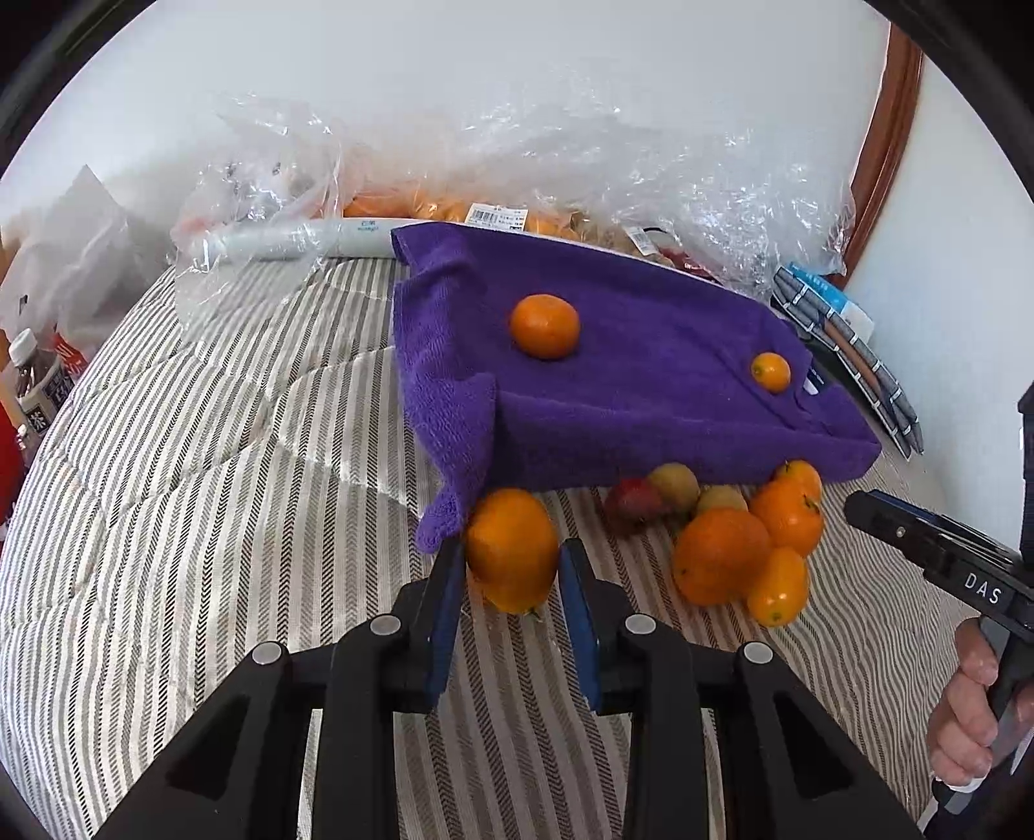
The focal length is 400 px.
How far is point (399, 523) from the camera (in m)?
0.143
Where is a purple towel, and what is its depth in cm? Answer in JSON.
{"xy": [647, 400], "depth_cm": 22.0}
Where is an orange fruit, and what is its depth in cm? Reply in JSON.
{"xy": [512, 550], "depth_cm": 11.5}
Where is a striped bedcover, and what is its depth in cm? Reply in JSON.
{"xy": [227, 492], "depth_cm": 13.1}
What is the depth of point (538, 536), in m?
0.119
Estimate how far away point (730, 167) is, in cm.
31.0
